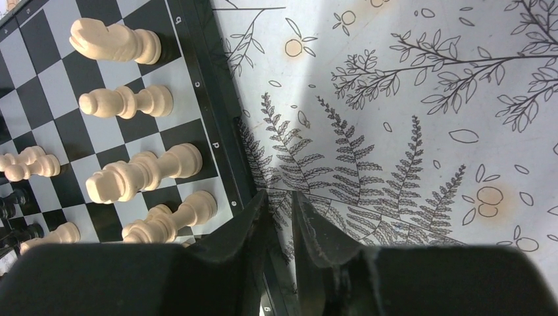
I need to move sideways to line up with the tan pawn located at (x=64, y=235), and the move is 6.6 inches left.
Ignoring sideways offset, the tan pawn located at (x=64, y=235) is ahead of the fingertips along the approach axis by 0.6 inches.
